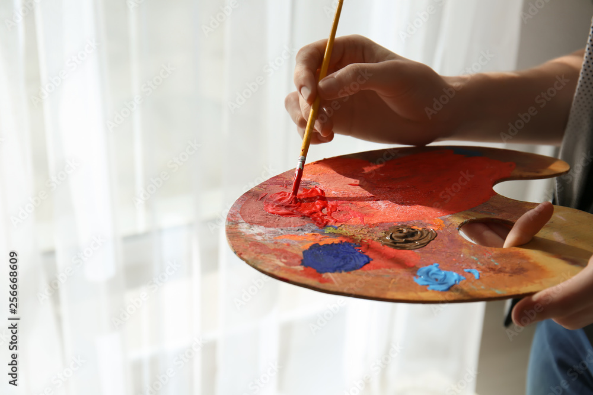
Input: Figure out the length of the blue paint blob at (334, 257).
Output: ~4.9cm
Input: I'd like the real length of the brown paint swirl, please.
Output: ~4.4cm
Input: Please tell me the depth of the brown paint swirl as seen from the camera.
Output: ~55.5cm
